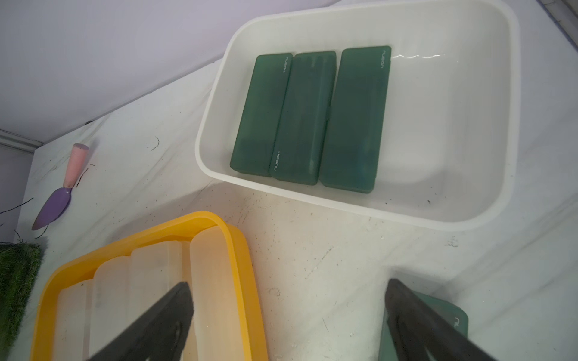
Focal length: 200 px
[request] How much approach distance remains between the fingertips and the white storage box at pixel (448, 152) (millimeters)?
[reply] 178mm
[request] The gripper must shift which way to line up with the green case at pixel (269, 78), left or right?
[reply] left
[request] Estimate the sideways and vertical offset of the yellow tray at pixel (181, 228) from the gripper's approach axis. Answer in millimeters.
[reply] 145mm left, 97mm down
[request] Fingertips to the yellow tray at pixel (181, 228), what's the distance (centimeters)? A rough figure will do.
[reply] 23cm
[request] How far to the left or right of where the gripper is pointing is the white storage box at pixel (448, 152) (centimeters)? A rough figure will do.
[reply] 20cm right
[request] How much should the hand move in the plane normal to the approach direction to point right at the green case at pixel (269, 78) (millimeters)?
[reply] 29mm left, 73mm up
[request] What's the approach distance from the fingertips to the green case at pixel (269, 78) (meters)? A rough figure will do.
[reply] 0.30m
